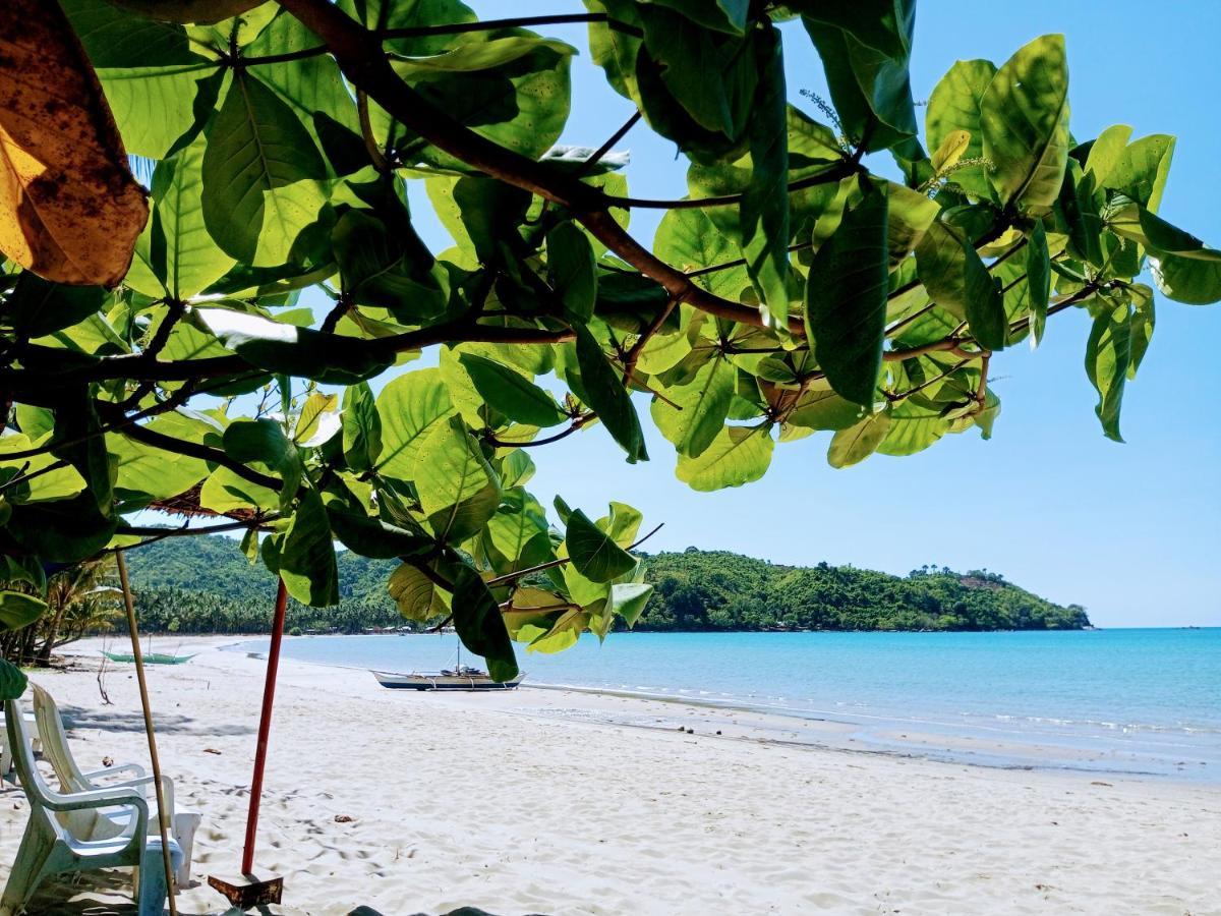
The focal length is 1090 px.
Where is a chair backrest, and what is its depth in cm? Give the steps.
Pixel: (56, 743)
Edges: (33, 683), (74, 790)
Apparent size = sqrt((74 - 33)^2 + (790 - 683)^2) = 115 px
Actual size: about 46.4 cm
Depth = focal length * actual size / apparent size = 1090 * 46.4 / 115 = 439.8 cm
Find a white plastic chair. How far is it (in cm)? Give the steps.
Pixel: (91, 783)
Edges: (30, 685), (188, 859)
Apparent size = sqrt((188 - 30)^2 + (859 - 685)^2) = 235 px
Actual size: about 93.6 cm
Depth = focal length * actual size / apparent size = 1090 * 93.6 / 235 = 434.1 cm
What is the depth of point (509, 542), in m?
1.640
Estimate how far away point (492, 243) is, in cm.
140.4
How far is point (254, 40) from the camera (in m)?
1.393
